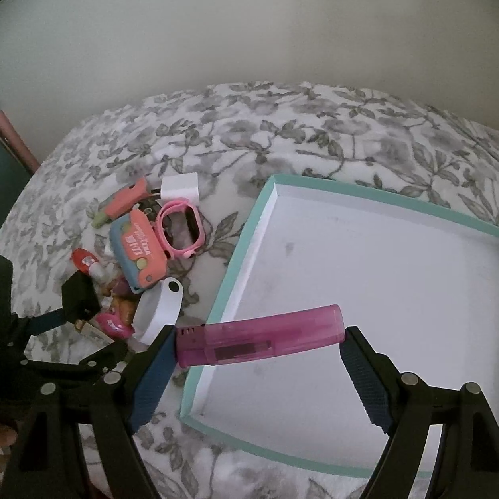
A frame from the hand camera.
Tell me the distance from the viewpoint to the tray. -> 18.1 cm
Tell me the distance from the viewpoint to the pink lighter located at x=263, y=338. -> 10.6 cm
Set the gripper width for the pink lighter located at x=263, y=338: how wide is it? -> 1.9 cm
